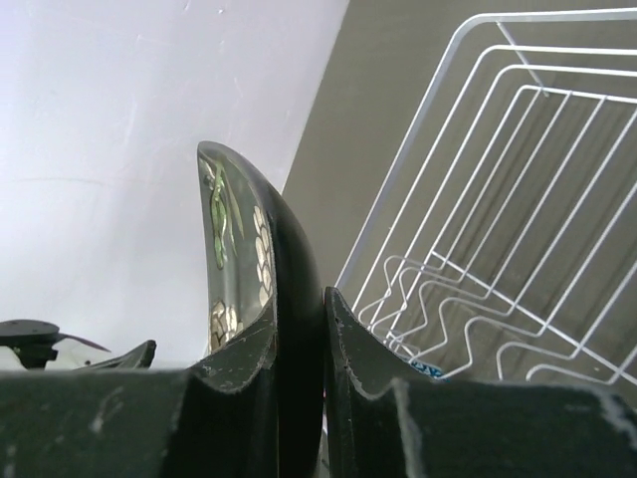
farther from camera: pixel (606, 363) or pixel (236, 258)? I'd go with pixel (606, 363).
Is pixel (332, 29) in excess of 0.3 m from the lens? Yes or no? yes
Compute the depth of pixel (234, 242) in camera coordinates. Its depth is about 0.231 m.
At what distance from the camera does pixel (232, 45) appear? I'd say 0.731 m.
